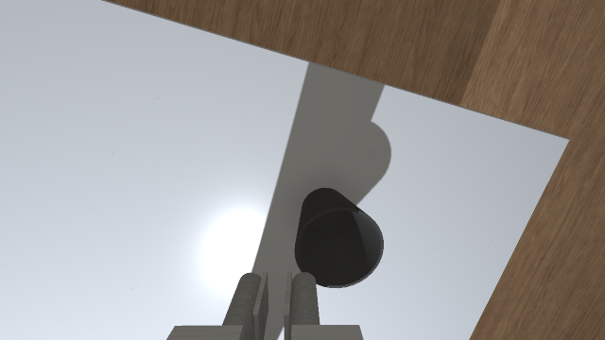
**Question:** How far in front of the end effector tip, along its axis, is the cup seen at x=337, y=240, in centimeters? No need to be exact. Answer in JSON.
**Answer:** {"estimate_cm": 20}

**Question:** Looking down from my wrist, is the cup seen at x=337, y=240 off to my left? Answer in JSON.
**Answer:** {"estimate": false}

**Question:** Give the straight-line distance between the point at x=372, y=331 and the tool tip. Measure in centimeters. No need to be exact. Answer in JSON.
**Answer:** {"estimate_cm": 38}

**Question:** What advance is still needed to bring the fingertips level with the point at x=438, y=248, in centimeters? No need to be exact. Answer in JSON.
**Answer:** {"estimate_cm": 25}

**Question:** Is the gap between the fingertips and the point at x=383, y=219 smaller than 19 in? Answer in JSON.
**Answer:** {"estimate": true}

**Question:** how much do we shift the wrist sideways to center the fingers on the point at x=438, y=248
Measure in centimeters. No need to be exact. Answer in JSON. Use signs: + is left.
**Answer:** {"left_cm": -21}

